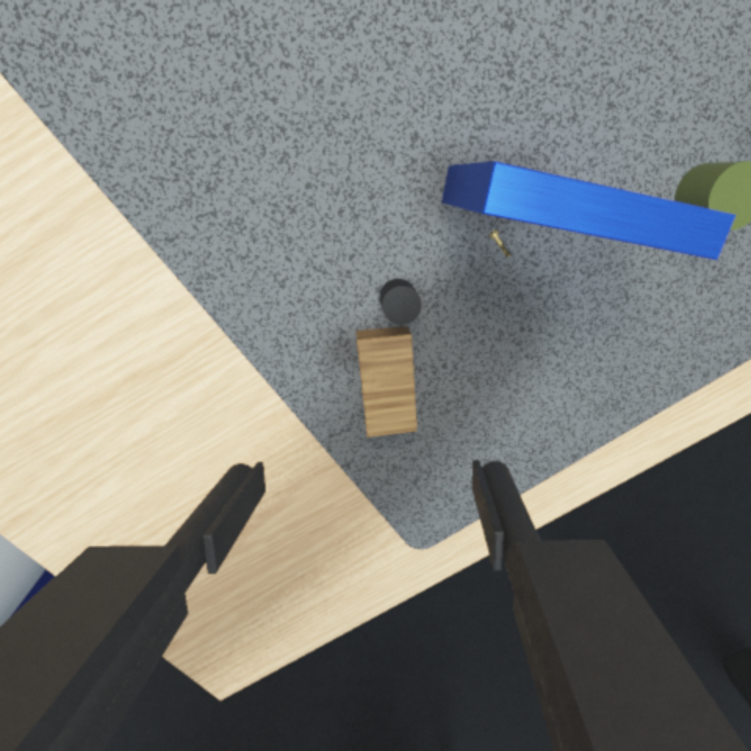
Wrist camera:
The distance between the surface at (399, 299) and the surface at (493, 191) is 9.2 cm.
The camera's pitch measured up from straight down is 23°.
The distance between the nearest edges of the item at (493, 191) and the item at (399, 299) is 4.8 cm.
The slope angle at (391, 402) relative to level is 0°.
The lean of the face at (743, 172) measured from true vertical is 90°.
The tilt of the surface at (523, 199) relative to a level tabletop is 0°.
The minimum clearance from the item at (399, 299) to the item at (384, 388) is 0.7 cm.
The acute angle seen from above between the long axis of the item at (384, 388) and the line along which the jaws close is 87°.
